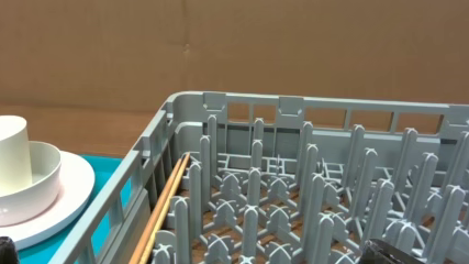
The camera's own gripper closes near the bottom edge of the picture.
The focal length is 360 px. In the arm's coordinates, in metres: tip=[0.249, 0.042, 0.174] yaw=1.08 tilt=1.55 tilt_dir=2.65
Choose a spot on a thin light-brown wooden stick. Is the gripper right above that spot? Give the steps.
Thin light-brown wooden stick: pixel (137, 263)
Where the gripper would land: below the image
Offset right in the image: about -0.046 m
Offset up in the image: about 0.149 m
Image right, in the arm's axes = (cos(yaw), sin(yaw)) = (cos(1.08), sin(1.08)) = (0.471, 0.882)
Image up, in the arm's axes = (-sin(yaw), cos(yaw)) = (-0.882, 0.471)
Move = offset right * image right + offset up * image up = -0.046 * (0.471, 0.882) + 0.149 * (-0.882, 0.471) = (-0.153, 0.030) m
Target = tip + move = (0.249, 0.042) + (-0.153, 0.030) = (0.096, 0.072) m
Distance to move = sqrt((-0.153)^2 + 0.030^2) = 0.156 m
Lined up (within 0.02 m)? 0.156 >= 0.02, so no
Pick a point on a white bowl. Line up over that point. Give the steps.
White bowl: pixel (3, 210)
Where the gripper would land: below the image
Offset right in the image: about -0.188 m
Offset up in the image: about 0.211 m
Image right, in the arm's axes = (cos(yaw), sin(yaw)) = (cos(1.08), sin(1.08)) = (0.471, 0.882)
Image up, in the arm's axes = (-sin(yaw), cos(yaw)) = (-0.882, 0.471)
Move = offset right * image right + offset up * image up = -0.188 * (0.471, 0.882) + 0.211 * (-0.882, 0.471) = (-0.275, -0.066) m
Target = tip + move = (0.249, 0.042) + (-0.275, -0.066) = (-0.026, -0.024) m
Distance to move = sqrt((-0.275)^2 + (-0.066)^2) = 0.283 m
Lined up to begin with (within 0.02 m)? 0.283 >= 0.02, so no
